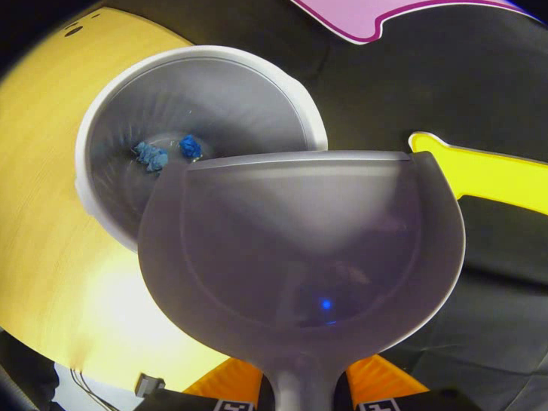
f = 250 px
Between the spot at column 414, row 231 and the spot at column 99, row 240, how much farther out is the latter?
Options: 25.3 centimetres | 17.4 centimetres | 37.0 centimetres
17.4 centimetres
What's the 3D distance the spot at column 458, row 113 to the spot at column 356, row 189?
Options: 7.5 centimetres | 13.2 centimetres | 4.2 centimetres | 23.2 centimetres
23.2 centimetres
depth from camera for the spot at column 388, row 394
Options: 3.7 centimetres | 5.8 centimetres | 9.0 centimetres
5.8 centimetres
